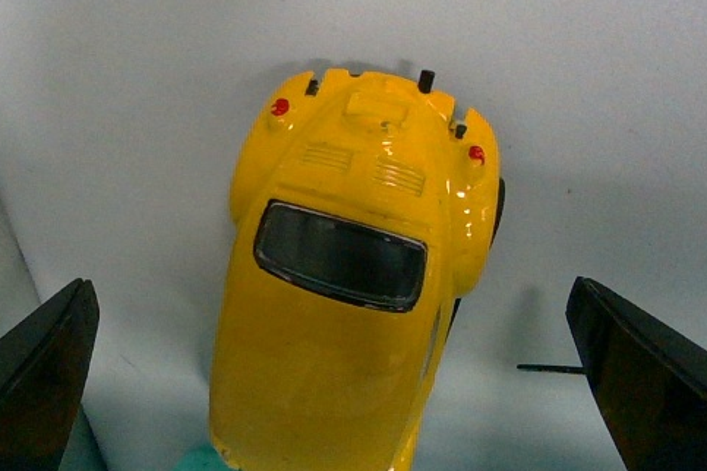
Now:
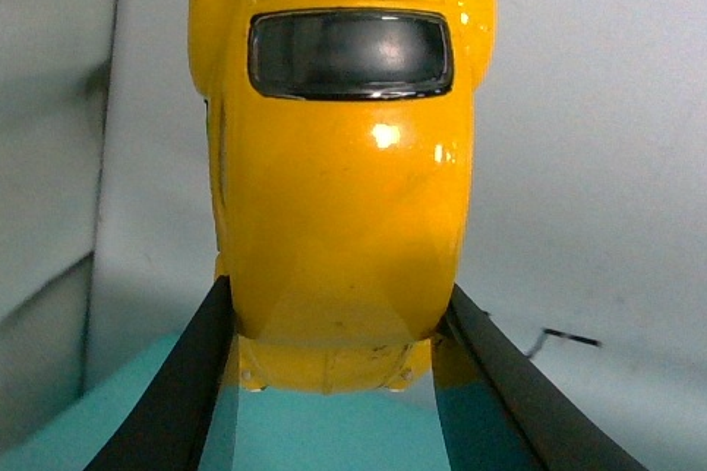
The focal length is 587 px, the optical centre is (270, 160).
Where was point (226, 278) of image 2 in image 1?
on the gripper
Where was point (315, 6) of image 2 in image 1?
moved
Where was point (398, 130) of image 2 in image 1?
moved
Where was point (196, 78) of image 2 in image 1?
moved
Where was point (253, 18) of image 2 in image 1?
moved
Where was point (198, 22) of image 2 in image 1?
moved
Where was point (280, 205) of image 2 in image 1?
moved
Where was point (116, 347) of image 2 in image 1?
[132, 469]
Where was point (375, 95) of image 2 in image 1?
moved
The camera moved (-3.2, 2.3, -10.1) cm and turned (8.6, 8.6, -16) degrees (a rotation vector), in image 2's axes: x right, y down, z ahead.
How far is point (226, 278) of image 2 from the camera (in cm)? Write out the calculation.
In image 1: it moves with the camera, so can't triangulate
Depth: about 9.1 cm
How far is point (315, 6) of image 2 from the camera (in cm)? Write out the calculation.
In image 1: it moved, so can't triangulate
Depth: about 7.7 cm
